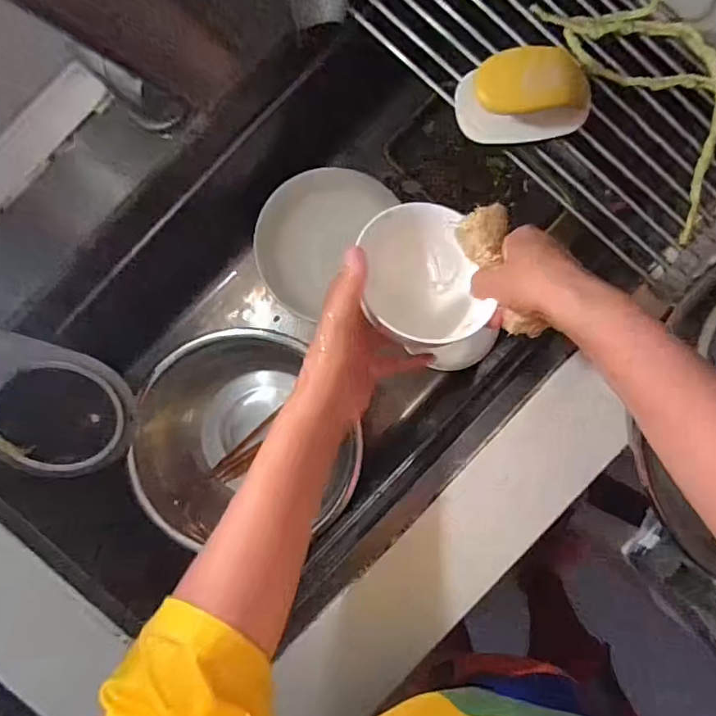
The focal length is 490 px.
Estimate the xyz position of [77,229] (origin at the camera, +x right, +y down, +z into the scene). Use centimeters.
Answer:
(-24.6, -11.3, 48.3)

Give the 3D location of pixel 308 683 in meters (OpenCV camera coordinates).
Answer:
(-0.044, 0.313, 0.459)

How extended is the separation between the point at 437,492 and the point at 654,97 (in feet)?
1.342

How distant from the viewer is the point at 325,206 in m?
0.592

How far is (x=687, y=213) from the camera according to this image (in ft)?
1.351

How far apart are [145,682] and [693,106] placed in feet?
1.973

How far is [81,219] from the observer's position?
48.4 cm

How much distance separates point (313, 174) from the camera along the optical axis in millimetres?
576

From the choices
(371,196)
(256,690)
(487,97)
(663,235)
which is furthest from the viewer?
(371,196)

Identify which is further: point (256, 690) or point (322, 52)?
point (322, 52)

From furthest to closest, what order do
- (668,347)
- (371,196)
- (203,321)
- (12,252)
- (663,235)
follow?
(203,321)
(371,196)
(12,252)
(663,235)
(668,347)

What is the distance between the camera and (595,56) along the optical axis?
1.365 feet

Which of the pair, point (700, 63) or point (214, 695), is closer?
point (214, 695)

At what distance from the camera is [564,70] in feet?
1.209

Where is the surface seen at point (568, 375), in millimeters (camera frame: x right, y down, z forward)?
(195, 17, 424)

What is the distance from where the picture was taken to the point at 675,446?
0.257 m

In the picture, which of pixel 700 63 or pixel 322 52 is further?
pixel 322 52

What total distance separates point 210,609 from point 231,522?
52 mm

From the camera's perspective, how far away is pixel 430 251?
0.452 m

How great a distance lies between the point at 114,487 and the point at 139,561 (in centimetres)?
9.0

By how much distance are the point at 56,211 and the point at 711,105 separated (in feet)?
1.946

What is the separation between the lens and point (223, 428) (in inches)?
26.10

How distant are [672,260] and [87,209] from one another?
0.539 m
